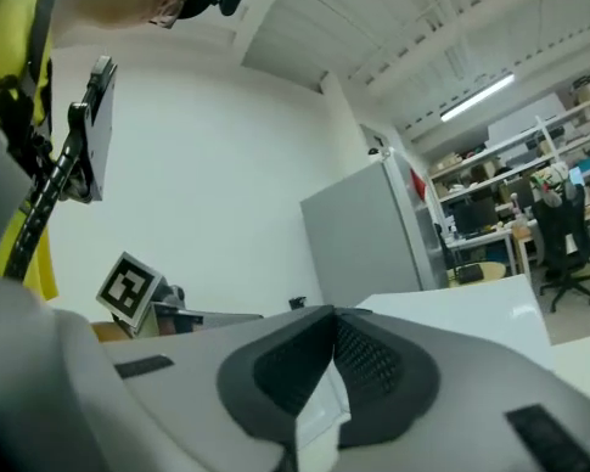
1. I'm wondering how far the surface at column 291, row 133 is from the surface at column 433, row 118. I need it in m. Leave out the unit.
3.105
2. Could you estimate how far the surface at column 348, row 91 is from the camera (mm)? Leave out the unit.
1489
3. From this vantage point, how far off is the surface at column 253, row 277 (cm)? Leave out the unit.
90.8
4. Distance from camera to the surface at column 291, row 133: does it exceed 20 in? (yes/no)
yes
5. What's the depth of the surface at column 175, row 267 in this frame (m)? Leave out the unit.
0.756
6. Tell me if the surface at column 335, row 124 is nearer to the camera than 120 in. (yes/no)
yes
